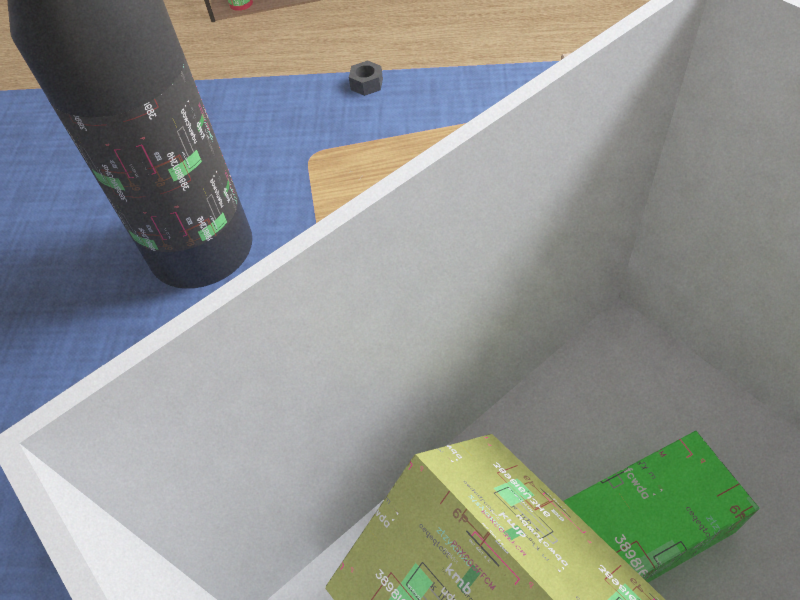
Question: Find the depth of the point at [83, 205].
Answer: 54.1 cm

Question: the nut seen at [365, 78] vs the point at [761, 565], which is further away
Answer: the nut seen at [365, 78]

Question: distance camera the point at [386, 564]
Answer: 29.5 cm

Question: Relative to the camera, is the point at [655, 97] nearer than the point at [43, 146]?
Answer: yes

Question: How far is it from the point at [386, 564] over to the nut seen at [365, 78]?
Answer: 41.1 cm

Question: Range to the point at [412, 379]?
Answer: 31.4 cm

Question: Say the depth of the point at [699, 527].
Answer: 32.6 cm

